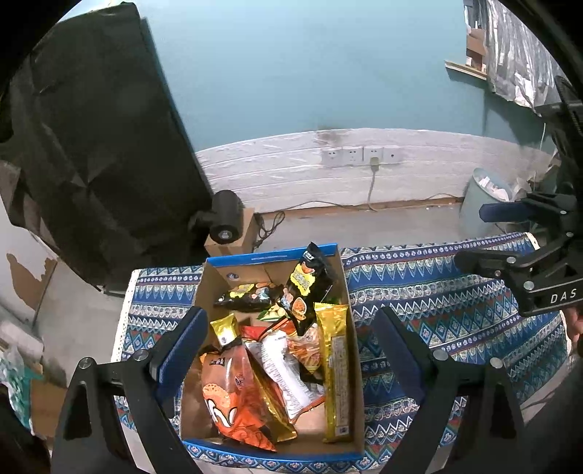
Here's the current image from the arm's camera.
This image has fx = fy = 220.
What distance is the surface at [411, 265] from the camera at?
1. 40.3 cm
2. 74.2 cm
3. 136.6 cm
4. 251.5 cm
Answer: 1
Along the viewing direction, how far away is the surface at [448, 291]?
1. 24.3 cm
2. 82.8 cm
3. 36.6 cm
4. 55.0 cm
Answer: 3
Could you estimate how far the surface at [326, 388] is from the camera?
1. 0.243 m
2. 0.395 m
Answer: 1
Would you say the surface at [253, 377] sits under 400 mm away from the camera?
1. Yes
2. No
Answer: 1
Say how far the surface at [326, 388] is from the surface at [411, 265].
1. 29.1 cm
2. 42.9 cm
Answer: 1
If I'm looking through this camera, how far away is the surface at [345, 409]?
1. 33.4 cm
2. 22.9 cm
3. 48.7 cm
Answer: 2
